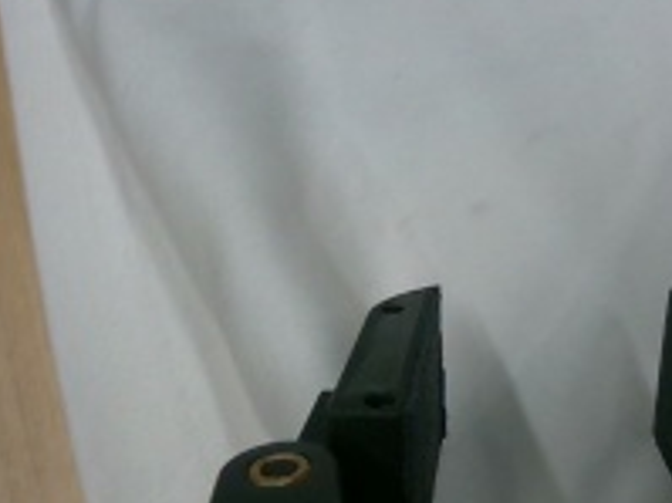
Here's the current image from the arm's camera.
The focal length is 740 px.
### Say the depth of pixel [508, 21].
Around 16.0 cm.

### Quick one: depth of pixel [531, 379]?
Around 9.8 cm.

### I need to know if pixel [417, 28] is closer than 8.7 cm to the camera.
Nope.

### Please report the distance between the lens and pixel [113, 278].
Around 14.5 cm.

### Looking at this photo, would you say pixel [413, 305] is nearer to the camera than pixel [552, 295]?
Yep.

